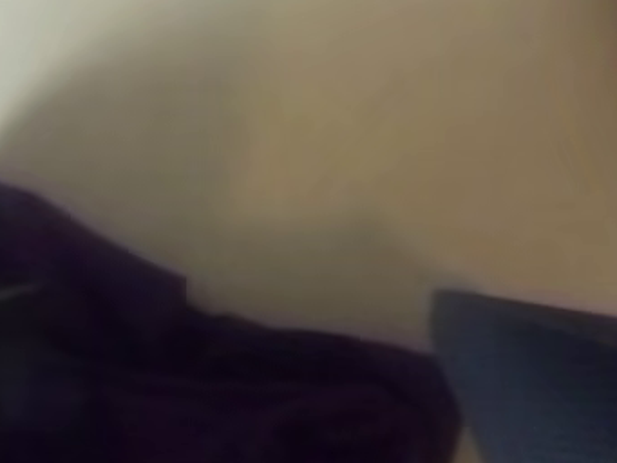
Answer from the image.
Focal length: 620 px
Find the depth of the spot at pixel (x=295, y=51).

I'd estimate 27.7 cm.

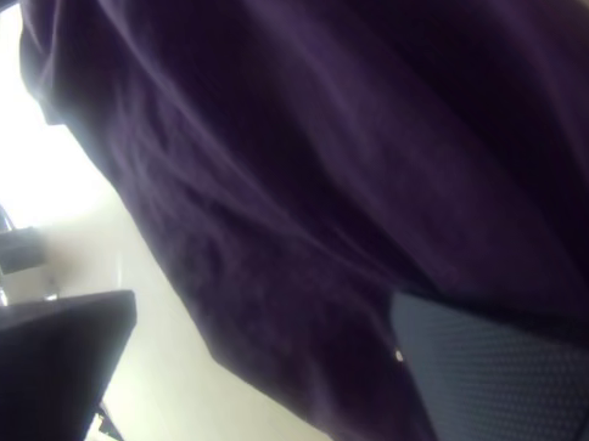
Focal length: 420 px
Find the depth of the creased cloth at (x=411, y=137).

I'd estimate 8.6 cm.

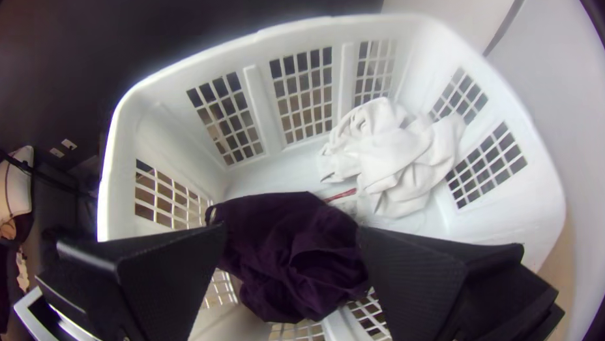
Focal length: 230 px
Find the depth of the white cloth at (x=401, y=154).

I'd estimate 33.6 cm.

